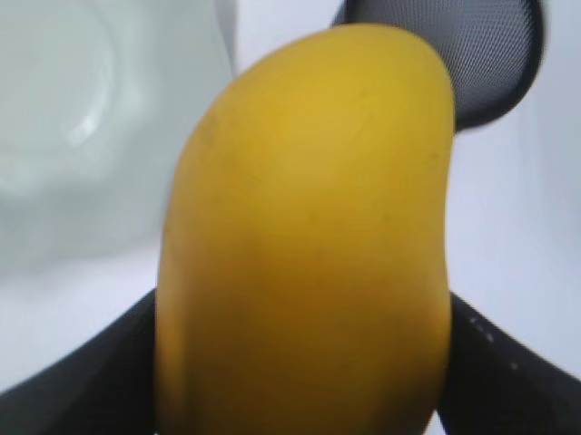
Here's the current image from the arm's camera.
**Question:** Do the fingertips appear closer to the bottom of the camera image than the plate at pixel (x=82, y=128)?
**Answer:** yes

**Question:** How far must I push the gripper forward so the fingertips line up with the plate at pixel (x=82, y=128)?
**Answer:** around 116 millimetres

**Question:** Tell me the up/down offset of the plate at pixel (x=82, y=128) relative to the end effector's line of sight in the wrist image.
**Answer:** up by 31 millimetres

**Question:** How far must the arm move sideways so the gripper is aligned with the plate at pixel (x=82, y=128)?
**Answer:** left by 104 millimetres

